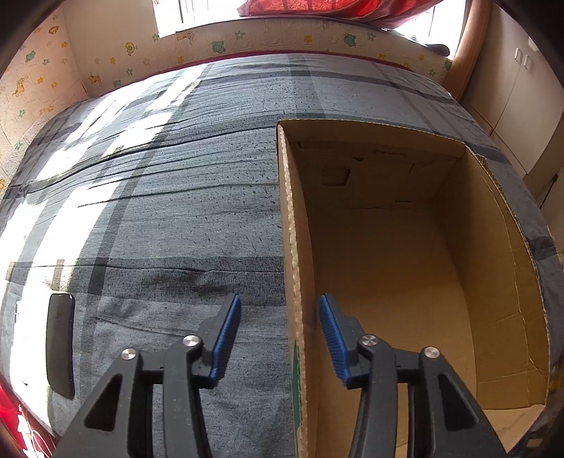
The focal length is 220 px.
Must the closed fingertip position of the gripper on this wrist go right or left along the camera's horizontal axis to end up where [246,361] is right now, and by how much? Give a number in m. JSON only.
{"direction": "left", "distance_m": 0.028}

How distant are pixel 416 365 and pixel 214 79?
0.729 m

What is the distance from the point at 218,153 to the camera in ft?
1.031

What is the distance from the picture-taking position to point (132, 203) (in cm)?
27.2

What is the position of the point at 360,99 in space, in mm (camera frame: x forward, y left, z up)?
(411, -196, 346)

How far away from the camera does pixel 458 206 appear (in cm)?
19.1

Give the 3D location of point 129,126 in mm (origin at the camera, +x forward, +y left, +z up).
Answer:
(403, 385, 304)

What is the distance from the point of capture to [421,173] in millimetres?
201

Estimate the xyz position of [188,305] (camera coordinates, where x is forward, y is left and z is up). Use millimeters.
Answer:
(202, 91, -63)

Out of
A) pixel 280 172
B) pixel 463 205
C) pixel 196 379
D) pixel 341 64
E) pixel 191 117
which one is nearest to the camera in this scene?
pixel 196 379

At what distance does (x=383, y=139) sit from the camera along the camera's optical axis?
168 millimetres

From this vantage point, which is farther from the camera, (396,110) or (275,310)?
(396,110)

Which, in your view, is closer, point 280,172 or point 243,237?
point 280,172

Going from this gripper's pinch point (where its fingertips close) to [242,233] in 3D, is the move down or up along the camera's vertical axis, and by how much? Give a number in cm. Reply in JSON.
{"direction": "up", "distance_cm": 4.6}

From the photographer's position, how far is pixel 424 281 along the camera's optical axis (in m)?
0.201

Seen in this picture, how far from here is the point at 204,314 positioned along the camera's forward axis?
0.195m

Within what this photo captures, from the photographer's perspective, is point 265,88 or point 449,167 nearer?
point 449,167

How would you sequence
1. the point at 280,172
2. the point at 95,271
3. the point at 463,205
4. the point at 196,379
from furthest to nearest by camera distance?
the point at 95,271, the point at 463,205, the point at 280,172, the point at 196,379

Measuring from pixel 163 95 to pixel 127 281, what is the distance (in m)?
0.575

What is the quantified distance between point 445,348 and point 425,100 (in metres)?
0.712

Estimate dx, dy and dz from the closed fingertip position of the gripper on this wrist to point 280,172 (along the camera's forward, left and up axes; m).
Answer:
(0.012, -0.002, 0.083)

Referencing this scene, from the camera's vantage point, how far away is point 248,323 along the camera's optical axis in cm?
19.0

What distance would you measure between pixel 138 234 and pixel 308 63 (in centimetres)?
69.6

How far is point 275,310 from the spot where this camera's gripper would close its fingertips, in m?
0.071

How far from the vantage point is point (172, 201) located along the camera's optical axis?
0.269 m

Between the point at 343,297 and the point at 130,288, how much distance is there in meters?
0.235

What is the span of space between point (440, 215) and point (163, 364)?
0.321 meters
